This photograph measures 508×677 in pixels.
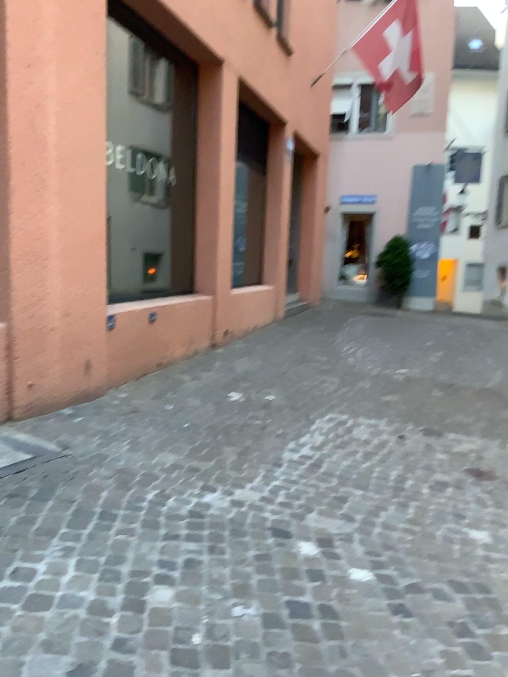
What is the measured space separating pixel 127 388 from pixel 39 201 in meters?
1.60

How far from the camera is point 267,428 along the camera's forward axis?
12.8 ft

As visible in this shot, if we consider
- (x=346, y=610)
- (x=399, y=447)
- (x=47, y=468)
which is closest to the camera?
(x=346, y=610)

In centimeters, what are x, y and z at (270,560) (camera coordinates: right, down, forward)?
(7, 94, 230)

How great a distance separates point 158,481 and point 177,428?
82 cm

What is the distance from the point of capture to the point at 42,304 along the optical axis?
369cm

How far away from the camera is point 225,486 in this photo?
9.64 ft

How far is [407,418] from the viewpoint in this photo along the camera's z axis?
4.50 metres

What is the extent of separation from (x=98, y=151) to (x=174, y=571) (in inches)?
116

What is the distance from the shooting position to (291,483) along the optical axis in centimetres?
308

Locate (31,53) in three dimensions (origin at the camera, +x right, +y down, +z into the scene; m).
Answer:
(-1.36, -1.72, 3.46)

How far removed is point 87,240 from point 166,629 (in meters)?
2.82

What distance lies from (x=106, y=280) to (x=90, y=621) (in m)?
2.78

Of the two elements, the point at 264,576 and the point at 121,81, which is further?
the point at 121,81

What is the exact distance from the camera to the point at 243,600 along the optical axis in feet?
6.64

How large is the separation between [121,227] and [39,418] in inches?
62.8

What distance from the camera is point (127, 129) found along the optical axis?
4348 mm

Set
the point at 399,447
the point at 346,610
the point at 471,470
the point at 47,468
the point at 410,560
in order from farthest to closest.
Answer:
the point at 399,447 → the point at 471,470 → the point at 47,468 → the point at 410,560 → the point at 346,610

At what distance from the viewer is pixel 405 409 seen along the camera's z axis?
15.4 ft

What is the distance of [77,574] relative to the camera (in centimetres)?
204

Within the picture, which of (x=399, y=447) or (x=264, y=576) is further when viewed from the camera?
(x=399, y=447)

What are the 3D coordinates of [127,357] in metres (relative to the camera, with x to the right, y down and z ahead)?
(-1.04, 0.21, 4.65)

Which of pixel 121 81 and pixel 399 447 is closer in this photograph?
pixel 399 447
